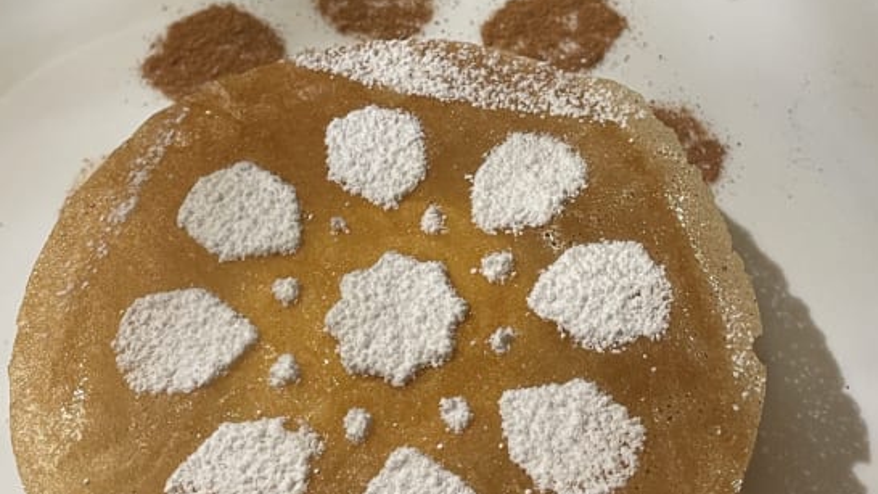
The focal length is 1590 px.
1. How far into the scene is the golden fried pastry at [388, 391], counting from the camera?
296 millimeters
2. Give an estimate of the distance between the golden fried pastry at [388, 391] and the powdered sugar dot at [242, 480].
31 millimeters
